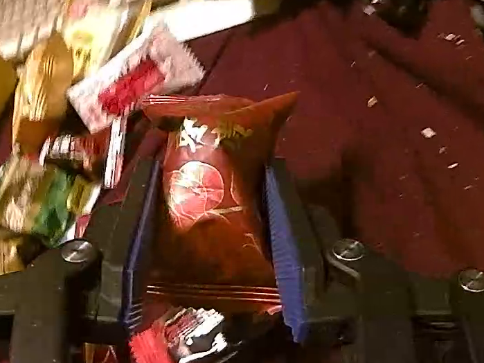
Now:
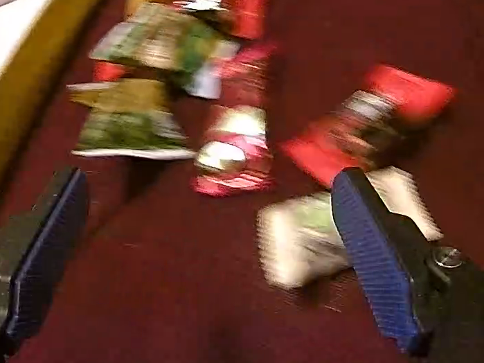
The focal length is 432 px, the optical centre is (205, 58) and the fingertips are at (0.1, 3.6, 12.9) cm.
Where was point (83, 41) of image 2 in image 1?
out of view
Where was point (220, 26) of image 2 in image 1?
[81, 174]
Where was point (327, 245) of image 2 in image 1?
out of view
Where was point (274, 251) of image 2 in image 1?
out of view
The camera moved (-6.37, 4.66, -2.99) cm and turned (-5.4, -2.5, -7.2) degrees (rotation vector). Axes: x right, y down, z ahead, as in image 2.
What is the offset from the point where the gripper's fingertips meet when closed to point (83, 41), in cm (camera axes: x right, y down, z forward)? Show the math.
Same point in image 1: out of view, so can't triangulate
Depth ≈ 30.9 cm
Right of the camera ≈ -9.0 cm
Down from the camera ≈ -1.3 cm
Offset = (right, down, depth) − fingertips = (-9.0, -1.3, 30.9) − (0.1, 3.6, 12.9) = (-9.1, -4.9, 18.0) cm
Would the fingertips close on that exact spot? no
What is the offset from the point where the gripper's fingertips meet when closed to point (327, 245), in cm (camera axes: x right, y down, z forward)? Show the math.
Same point in image 1: out of view, so can't triangulate
Depth ≈ 11.9 cm
Right of the camera ≈ 3.7 cm
Down from the camera ≈ 5.7 cm
Offset = (right, down, depth) − fingertips = (3.7, 5.7, 11.9) − (0.1, 3.6, 12.9) = (3.6, 2.1, -1.0) cm
Would the fingertips close on that exact spot? maybe
